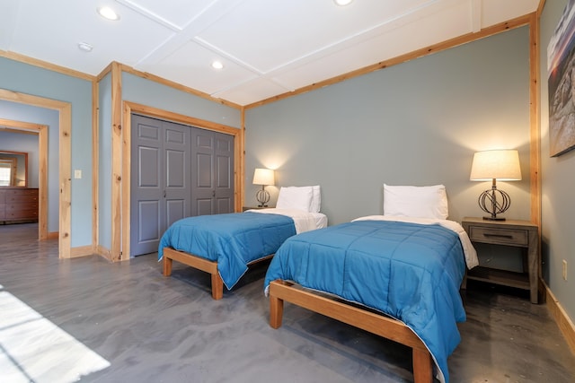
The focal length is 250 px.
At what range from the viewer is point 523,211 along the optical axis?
8.01 ft

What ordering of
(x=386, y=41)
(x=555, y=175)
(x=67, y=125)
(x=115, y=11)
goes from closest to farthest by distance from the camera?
(x=555, y=175) < (x=115, y=11) < (x=386, y=41) < (x=67, y=125)

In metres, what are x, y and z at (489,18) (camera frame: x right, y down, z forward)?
(1.99, -1.71, 2.47)

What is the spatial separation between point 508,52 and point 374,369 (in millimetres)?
3162

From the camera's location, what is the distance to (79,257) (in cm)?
347

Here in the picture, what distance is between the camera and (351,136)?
11.7 feet

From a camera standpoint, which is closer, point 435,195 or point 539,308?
point 539,308

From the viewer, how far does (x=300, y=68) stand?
3469 mm

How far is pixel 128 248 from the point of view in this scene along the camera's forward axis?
344 centimetres

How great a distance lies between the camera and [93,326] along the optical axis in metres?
1.74

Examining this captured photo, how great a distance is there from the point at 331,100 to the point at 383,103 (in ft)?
2.64

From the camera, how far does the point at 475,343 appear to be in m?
1.57

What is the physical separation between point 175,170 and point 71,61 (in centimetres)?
186

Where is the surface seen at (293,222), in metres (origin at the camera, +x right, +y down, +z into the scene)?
(0.07, 0.37, 2.99)

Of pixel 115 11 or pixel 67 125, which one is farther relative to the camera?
pixel 67 125

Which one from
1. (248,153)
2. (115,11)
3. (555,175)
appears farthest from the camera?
(248,153)

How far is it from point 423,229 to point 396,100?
1.89m

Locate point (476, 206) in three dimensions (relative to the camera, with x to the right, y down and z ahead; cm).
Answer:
(201, 16, 267)

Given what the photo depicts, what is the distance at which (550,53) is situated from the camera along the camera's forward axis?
1930 millimetres

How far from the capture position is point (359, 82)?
350cm

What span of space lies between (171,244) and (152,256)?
109cm

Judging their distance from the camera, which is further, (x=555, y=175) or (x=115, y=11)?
(x=115, y=11)

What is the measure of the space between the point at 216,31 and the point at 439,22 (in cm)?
228
